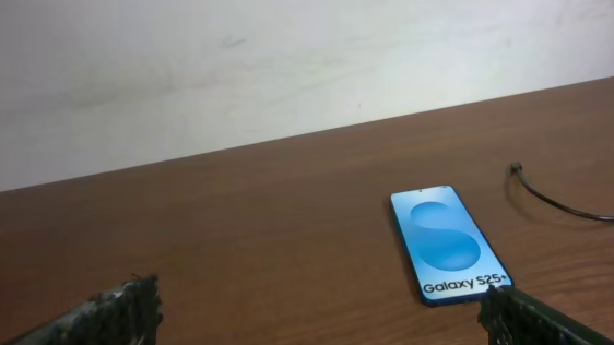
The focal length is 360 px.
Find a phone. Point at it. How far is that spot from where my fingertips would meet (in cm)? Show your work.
Where the fingertips would meet: at (324, 300), depth ≈ 9.5 cm
Phone: at (457, 265), depth ≈ 31.0 cm
Ahead = object depth - fingertip depth = 31.0 - 9.5 = 21.5 cm
Right of the fingertips ≈ 11.4 cm
Down from the fingertips ≈ 4.6 cm
Straight-line distance = sqrt(ahead^2 + right^2 + down^2) = sqrt(21.5^2 + 11.4^2 + 4.6^2) = 24.8 cm
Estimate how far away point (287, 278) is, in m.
0.337
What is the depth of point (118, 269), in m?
0.385
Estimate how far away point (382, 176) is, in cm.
47.2
